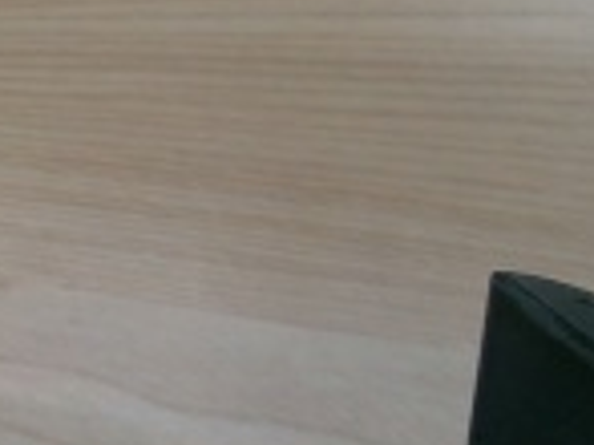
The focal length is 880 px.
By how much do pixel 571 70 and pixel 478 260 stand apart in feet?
0.145

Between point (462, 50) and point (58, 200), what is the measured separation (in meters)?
0.086

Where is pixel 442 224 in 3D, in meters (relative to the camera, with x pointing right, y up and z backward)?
(0.025, -0.001, -0.167)

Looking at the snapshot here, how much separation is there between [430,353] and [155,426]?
0.049 m

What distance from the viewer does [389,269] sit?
163mm

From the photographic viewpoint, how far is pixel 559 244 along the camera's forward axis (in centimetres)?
16.3

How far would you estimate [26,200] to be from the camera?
0.583 ft

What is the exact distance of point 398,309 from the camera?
16.0 cm

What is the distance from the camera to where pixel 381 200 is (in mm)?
171

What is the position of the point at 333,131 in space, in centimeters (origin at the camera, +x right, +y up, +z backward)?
(0.6, 1.8, -18.0)

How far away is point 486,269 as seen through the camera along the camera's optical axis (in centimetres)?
16.2

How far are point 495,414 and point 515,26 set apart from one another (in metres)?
0.108

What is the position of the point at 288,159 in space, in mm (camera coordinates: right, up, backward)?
(-2, 12, -177)

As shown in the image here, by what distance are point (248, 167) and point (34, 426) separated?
65mm

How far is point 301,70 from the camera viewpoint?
18.8 centimetres

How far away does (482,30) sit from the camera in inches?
7.42

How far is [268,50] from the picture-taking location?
191mm
